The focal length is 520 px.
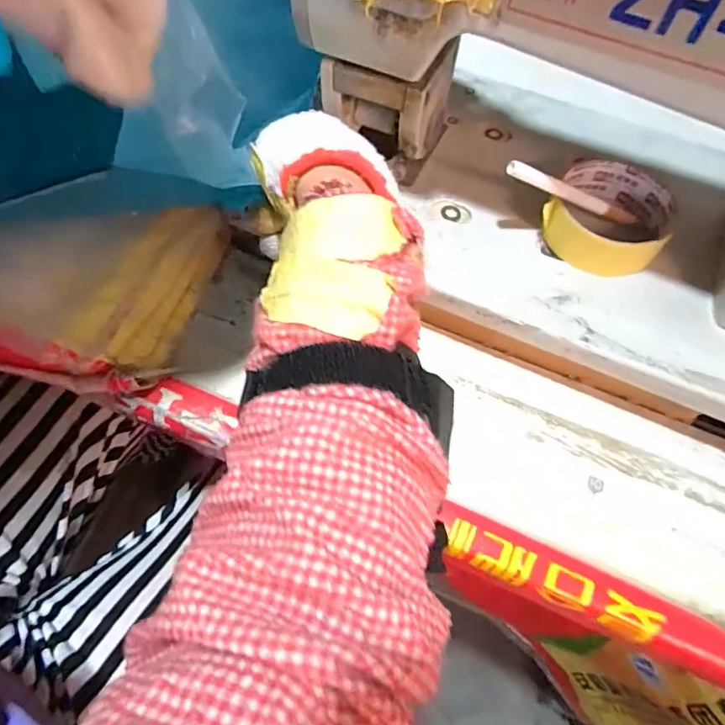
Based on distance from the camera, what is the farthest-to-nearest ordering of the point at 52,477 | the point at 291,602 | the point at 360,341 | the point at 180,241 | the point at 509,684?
the point at 509,684 > the point at 52,477 > the point at 180,241 > the point at 360,341 > the point at 291,602

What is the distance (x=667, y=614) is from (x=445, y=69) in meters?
0.367

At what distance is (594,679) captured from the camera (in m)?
0.641

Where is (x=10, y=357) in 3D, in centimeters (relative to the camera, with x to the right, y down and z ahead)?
(-23.4, -0.4, 34.6)

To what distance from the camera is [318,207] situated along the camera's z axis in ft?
0.730

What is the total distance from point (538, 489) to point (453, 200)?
0.689ft

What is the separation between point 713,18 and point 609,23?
0.134 ft

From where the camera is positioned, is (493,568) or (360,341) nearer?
(360,341)

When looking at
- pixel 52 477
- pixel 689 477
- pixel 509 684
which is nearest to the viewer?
pixel 689 477

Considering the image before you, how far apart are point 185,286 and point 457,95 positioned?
0.916 feet

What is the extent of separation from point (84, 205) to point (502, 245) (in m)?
0.275

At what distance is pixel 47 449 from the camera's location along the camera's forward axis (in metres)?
0.447

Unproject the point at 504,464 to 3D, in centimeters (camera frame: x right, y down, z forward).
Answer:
(9.2, 6.7, 33.8)

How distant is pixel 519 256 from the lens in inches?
13.95

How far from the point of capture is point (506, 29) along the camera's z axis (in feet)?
0.843

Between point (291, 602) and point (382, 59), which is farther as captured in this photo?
point (382, 59)

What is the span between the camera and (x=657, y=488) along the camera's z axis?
0.335 meters

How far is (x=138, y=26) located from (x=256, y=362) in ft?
0.412

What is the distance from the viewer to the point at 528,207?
378 millimetres

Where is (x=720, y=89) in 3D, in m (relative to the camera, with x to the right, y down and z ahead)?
(0.163, -0.124, 0.236)

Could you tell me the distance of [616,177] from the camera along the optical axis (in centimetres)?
37.0

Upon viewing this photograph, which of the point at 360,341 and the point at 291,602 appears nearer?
the point at 291,602

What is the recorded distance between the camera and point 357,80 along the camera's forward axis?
12.99 inches
